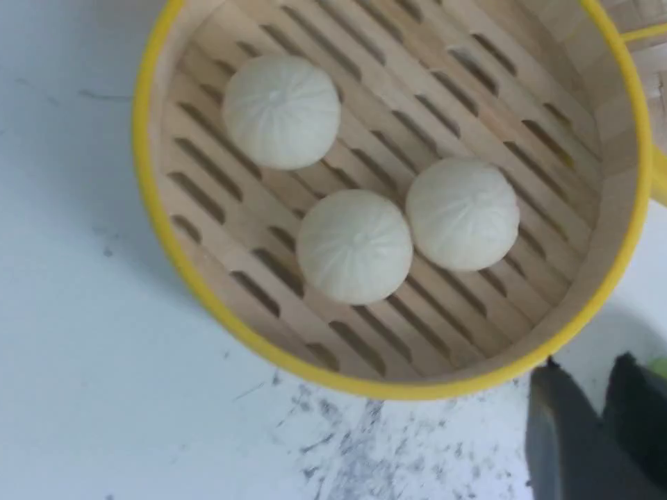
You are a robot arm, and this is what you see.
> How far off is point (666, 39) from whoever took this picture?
31.7 centimetres
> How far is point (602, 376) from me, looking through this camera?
32.8 centimetres
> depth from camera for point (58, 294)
31.6 centimetres
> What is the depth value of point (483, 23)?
31.2 centimetres
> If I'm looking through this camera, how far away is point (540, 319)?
29.9 centimetres
